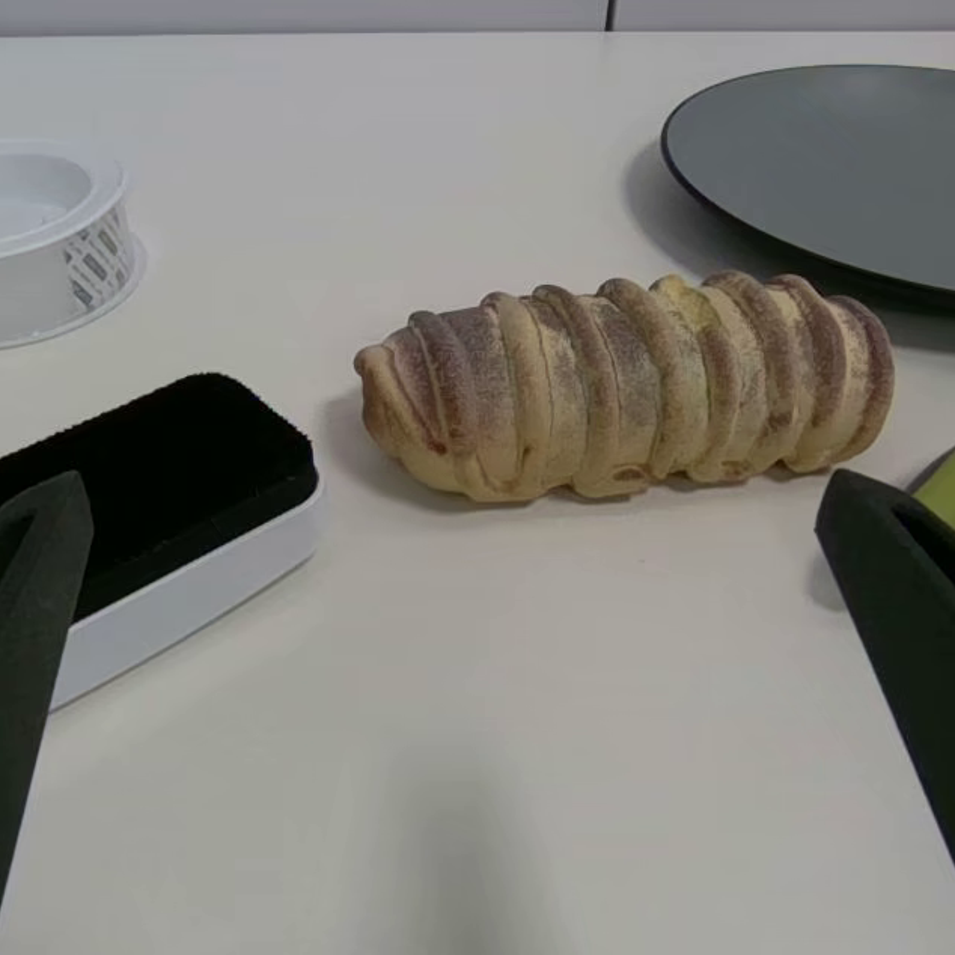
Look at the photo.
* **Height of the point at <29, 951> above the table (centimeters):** 0.0
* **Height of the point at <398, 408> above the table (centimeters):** 2.9
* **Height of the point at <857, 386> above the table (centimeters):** 3.1
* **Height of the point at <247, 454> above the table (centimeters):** 3.4
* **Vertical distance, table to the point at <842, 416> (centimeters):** 2.4
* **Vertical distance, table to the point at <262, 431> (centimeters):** 3.4
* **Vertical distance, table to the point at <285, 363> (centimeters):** 0.0
